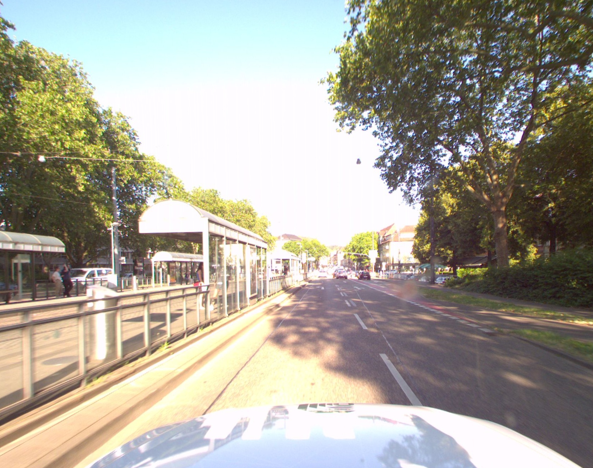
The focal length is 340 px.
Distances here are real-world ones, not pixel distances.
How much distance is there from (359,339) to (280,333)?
203 cm

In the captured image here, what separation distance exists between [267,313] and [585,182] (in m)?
19.6

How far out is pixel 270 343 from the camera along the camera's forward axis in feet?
23.4

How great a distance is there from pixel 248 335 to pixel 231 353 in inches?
65.3

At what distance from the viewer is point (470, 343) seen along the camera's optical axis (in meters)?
6.67

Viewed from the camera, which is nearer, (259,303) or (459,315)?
(459,315)

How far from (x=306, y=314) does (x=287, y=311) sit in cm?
123

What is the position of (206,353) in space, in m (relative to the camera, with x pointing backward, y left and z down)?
(-5.82, 1.53, 2.03)

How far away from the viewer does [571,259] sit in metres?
12.7

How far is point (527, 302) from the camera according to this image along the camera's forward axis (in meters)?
13.6

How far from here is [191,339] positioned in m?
6.69

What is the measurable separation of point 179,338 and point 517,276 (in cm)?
1612

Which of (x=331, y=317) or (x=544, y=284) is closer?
(x=331, y=317)

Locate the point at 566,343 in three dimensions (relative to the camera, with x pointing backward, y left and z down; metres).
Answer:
(-6.17, -5.28, 2.09)

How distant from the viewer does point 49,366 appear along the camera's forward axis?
4.71 metres

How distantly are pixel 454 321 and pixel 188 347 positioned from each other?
756 centimetres

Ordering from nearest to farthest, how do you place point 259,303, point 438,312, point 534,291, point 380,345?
point 380,345, point 438,312, point 259,303, point 534,291

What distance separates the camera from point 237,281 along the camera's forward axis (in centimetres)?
1094

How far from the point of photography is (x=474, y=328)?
8231 mm

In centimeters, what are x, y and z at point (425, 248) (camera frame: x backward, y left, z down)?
(-4808, -1854, 205)

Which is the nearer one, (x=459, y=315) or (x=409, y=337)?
(x=409, y=337)

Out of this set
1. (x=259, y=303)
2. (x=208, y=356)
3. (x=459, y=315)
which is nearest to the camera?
(x=208, y=356)

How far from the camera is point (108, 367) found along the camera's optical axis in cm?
440
